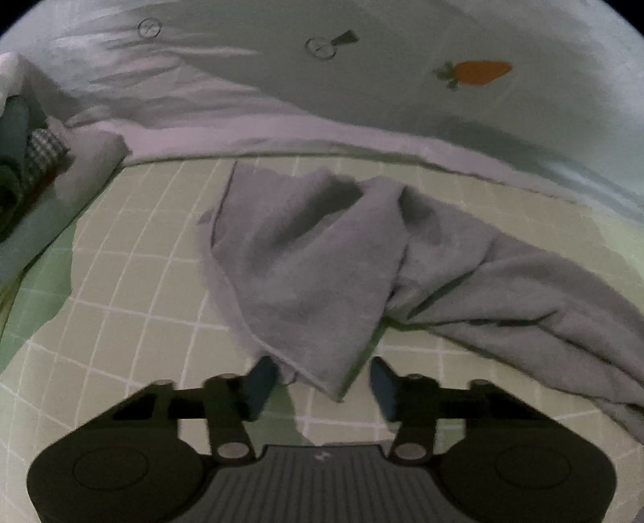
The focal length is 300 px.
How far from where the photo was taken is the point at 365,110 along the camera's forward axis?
0.842ft

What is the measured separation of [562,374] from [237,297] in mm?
226

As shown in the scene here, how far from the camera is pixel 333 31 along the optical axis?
0.609 feet

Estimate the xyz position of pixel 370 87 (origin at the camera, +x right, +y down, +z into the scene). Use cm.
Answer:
(4.4, -18.9, 23.2)

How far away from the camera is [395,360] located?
0.17 metres

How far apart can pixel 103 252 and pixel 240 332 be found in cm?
14.5

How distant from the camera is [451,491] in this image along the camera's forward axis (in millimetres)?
45

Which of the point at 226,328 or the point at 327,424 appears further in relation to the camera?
the point at 226,328

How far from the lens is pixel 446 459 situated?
0.05m

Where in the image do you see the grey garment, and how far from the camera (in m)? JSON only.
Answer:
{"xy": [322, 257], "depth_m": 0.166}

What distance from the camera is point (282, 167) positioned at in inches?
9.86

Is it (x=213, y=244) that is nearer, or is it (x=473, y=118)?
(x=213, y=244)

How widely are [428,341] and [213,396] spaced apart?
0.433ft

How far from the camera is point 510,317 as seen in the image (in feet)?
0.54

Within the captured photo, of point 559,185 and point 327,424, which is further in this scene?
point 559,185

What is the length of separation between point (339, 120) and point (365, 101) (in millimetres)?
35

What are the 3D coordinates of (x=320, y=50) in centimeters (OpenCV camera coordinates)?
(-0.2, -21.3, 20.5)

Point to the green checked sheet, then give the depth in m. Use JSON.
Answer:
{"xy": [141, 257], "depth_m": 0.197}

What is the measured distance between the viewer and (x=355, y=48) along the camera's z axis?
7.77 inches
